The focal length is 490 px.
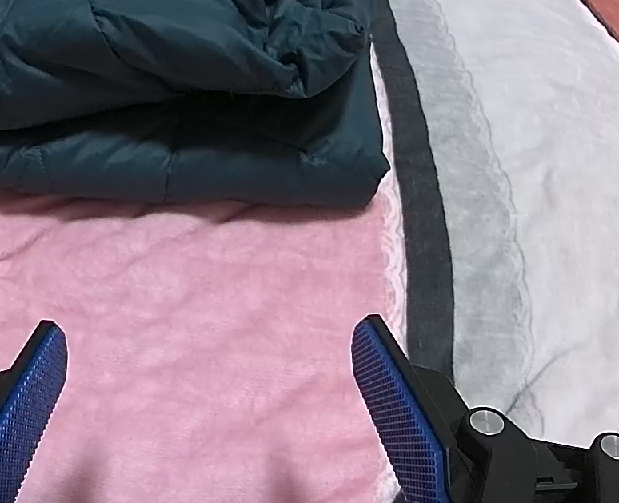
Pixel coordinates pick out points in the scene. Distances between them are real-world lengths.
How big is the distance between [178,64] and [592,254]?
29.6 centimetres

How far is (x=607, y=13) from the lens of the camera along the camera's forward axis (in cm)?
52.0

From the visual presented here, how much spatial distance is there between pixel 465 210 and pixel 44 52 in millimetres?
263

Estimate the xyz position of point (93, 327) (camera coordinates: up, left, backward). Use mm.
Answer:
(-40, 107, -227)

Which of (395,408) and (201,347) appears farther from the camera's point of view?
(201,347)

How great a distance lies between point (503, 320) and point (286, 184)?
6.00 inches

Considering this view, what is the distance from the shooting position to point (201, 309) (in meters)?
0.25

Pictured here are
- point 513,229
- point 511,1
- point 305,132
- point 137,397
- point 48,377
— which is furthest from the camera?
point 511,1

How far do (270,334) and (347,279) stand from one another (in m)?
0.06

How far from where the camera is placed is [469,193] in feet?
1.04

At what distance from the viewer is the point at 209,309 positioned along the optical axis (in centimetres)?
24.8

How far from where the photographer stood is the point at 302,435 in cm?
22.3

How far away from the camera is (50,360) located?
0.317 feet

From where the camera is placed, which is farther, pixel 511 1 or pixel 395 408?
pixel 511 1

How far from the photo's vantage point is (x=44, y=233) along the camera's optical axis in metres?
0.24

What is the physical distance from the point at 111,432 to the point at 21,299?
0.09 metres

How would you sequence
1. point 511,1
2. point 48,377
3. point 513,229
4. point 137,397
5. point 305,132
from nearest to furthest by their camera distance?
point 48,377 < point 137,397 < point 305,132 < point 513,229 < point 511,1

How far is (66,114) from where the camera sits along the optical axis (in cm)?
21.7

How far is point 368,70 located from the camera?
276 mm

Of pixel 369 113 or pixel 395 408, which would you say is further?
pixel 369 113

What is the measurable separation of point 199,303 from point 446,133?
21.6 cm

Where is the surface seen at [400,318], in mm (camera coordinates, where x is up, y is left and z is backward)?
(-37, -51, -268)

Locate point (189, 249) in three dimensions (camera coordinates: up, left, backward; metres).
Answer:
(0.001, 0.065, -0.260)
